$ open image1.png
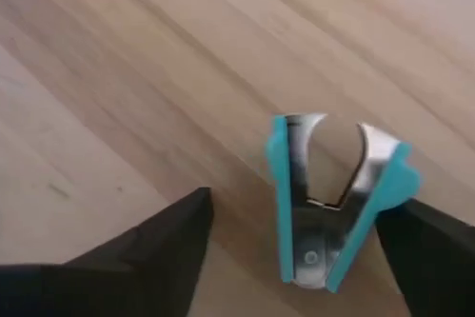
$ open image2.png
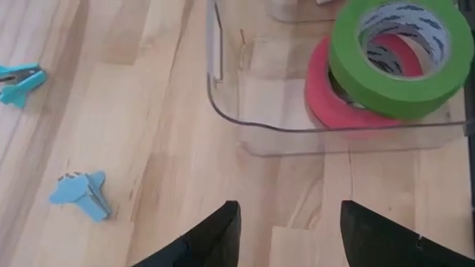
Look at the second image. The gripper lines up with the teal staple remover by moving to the left.
